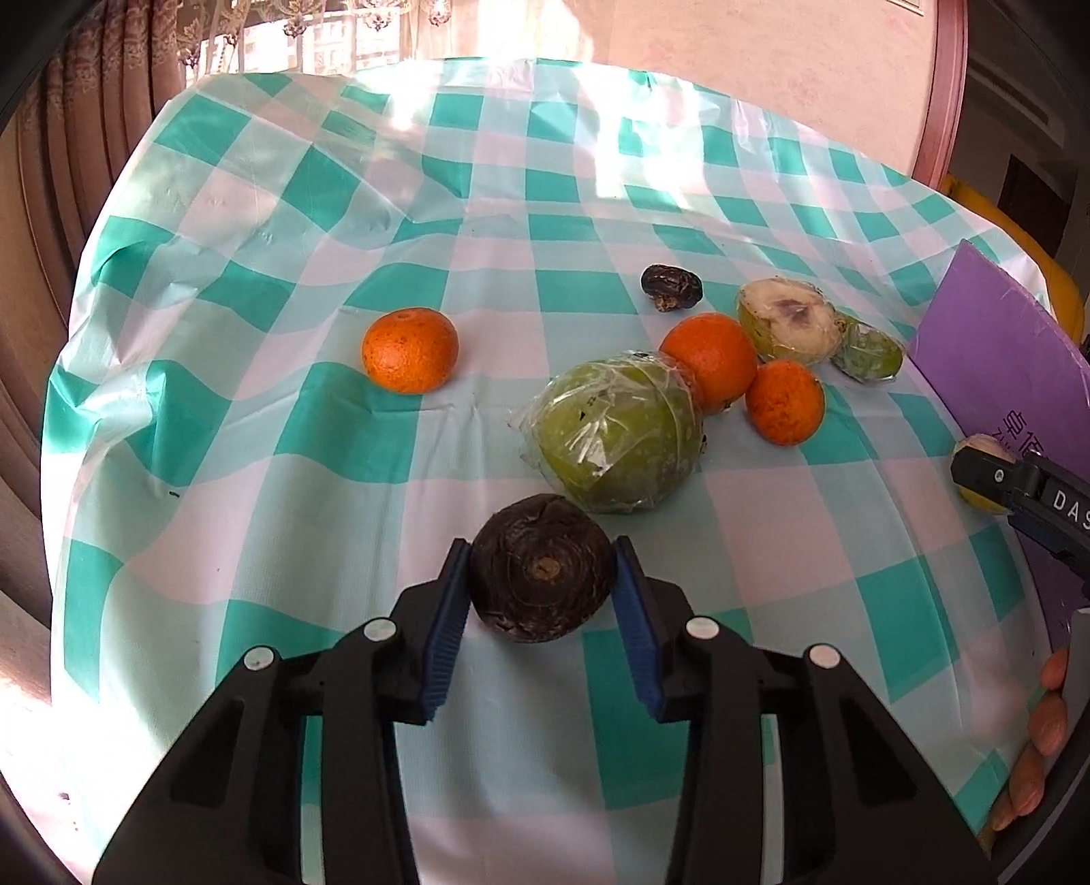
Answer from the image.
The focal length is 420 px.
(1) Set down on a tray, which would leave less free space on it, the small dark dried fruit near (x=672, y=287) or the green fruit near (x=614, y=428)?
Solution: the green fruit
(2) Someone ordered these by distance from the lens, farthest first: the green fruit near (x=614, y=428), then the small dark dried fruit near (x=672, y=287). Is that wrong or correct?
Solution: wrong
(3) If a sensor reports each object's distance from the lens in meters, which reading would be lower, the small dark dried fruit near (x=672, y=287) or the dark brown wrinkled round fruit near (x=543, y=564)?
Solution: the dark brown wrinkled round fruit
